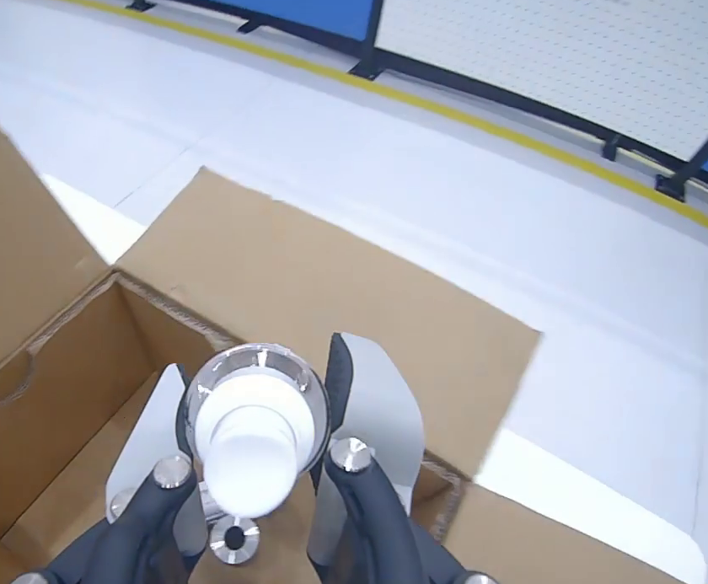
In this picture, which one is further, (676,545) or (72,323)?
(676,545)

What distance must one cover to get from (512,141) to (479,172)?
0.33 metres

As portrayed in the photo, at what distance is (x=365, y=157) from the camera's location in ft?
5.94

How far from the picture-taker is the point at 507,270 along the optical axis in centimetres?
153.9

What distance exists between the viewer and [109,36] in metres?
2.16

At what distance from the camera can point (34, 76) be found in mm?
1829

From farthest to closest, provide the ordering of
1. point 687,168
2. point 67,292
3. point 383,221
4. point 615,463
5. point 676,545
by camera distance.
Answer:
point 687,168 → point 383,221 → point 615,463 → point 676,545 → point 67,292

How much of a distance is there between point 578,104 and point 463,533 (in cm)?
223.6

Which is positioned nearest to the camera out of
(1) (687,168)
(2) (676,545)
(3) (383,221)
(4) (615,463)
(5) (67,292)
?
(5) (67,292)

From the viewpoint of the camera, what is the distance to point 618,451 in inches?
46.09

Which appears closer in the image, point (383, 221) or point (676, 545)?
point (676, 545)

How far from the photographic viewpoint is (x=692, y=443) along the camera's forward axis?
48.92 inches

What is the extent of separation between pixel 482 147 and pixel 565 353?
3.415 feet

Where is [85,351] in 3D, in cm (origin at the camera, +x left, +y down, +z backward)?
(22.3, 5.1, -30.0)

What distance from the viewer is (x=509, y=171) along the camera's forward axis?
1916 mm

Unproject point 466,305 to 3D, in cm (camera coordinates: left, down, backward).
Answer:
(-7.8, 1.5, -31.4)

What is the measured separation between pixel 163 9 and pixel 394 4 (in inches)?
56.33

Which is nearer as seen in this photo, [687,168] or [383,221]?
[383,221]

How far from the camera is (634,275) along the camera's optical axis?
1.64m

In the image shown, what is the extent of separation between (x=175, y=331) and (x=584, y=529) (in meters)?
0.43

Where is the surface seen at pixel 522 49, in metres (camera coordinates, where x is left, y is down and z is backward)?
(-0.708, -1.018, -1.989)

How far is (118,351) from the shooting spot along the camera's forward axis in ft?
1.11

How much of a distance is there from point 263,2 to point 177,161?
120.8 cm
